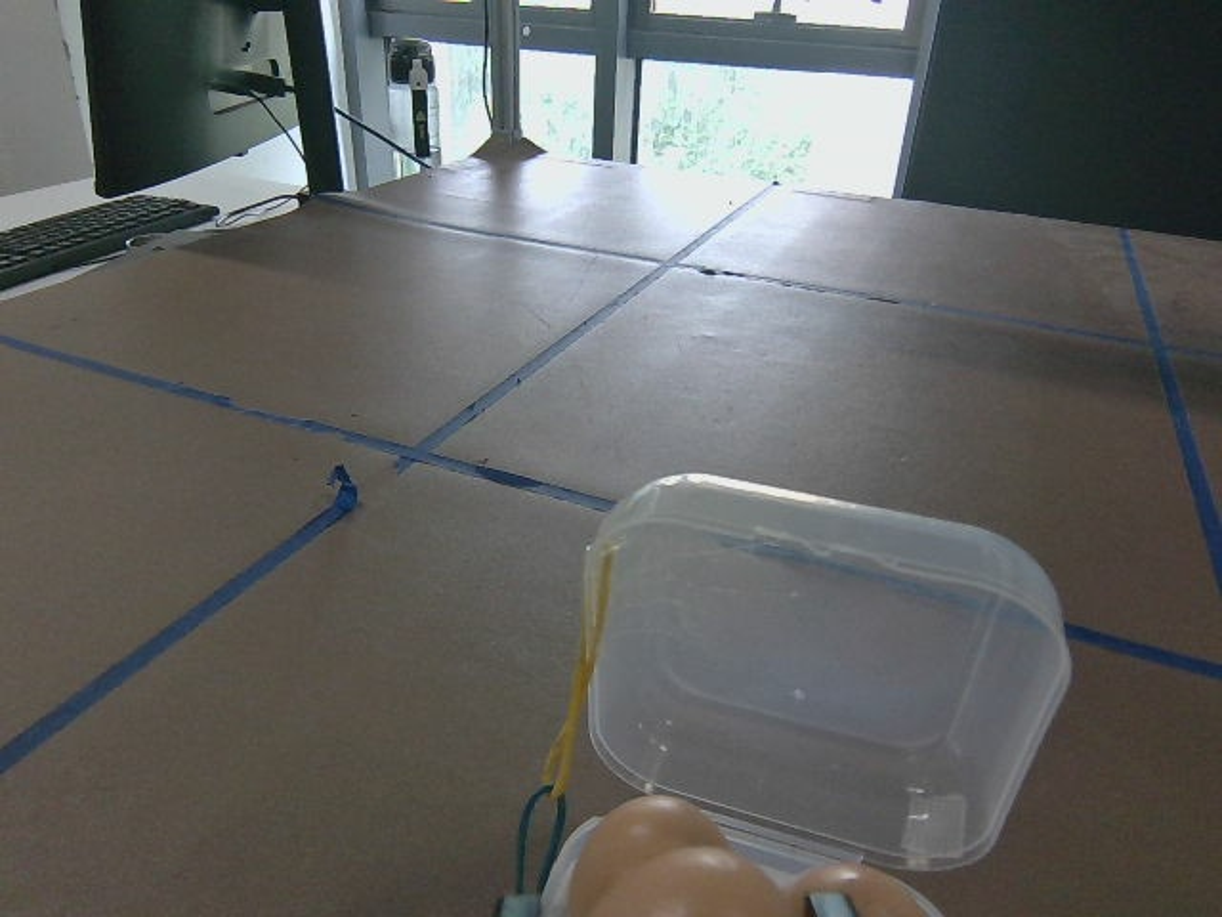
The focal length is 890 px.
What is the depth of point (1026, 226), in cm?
99.9
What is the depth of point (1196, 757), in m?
0.32
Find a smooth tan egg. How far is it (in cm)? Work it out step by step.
Pixel: (646, 826)
Edges: (574, 875), (700, 812)
Apparent size = sqrt((700 - 574)^2 + (875 - 812)^2) = 141 px
Actual size: about 3.3 cm
Depth = focal length * actual size / apparent size = 890 * 3.3 / 141 = 20.8 cm
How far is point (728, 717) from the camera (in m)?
0.23
